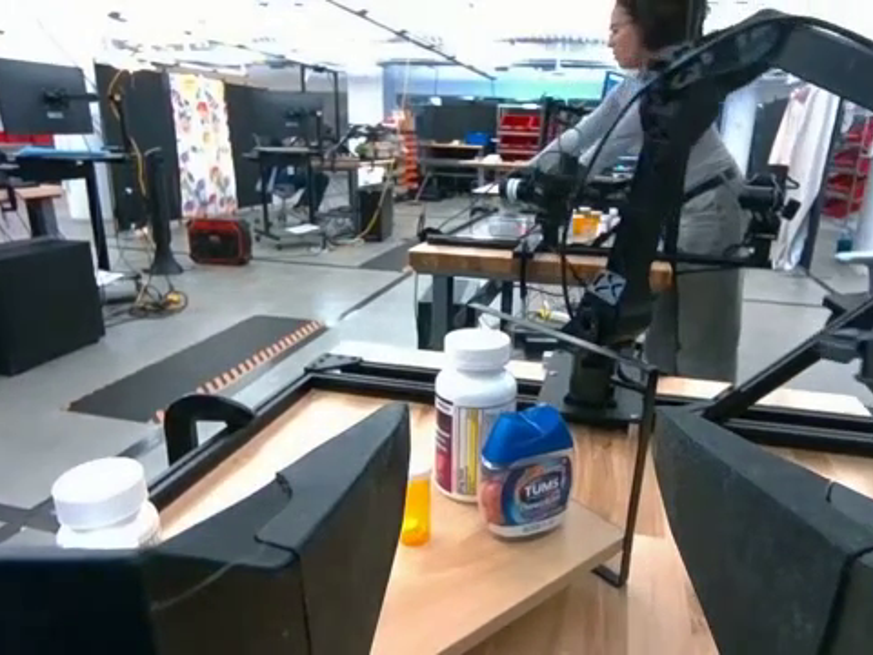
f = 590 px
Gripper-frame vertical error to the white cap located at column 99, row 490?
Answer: Down: 0.136 metres.
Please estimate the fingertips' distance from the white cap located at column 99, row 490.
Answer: 0.316 metres.
